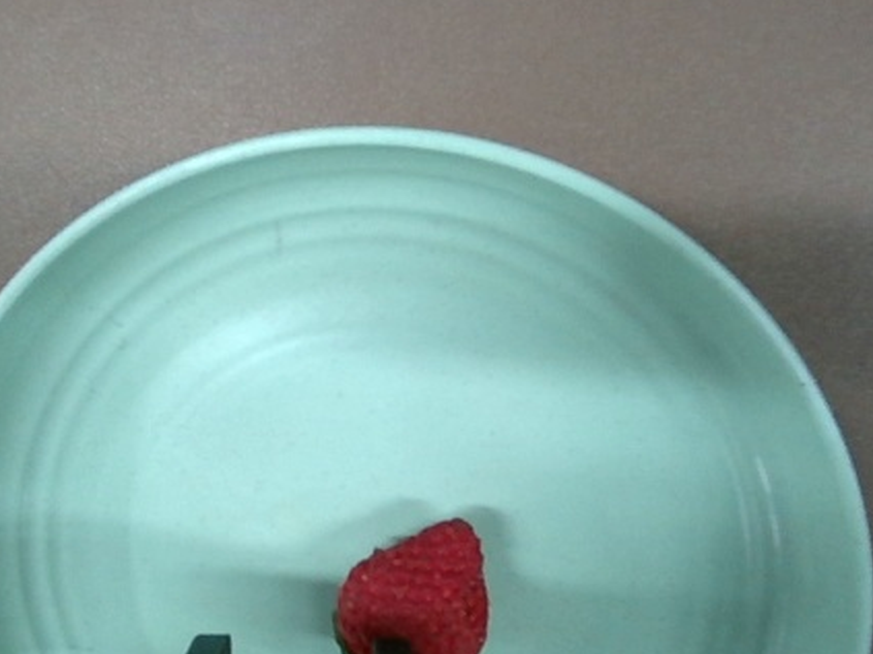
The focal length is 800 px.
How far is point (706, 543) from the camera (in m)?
0.172
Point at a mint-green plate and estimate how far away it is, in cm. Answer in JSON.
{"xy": [310, 345], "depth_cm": 17.6}
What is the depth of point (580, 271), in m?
0.159
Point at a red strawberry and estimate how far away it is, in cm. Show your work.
Position in the image: (419, 589)
Endpoints: (342, 649), (483, 584)
Apparent size = √((483 - 342)² + (649 - 584)²) = 155 px
True size ≈ 3.3 cm
Distance = focal length × true size / apparent size = 800 × 3.3 / 155 = 17.0 cm
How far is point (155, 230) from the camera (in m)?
0.161
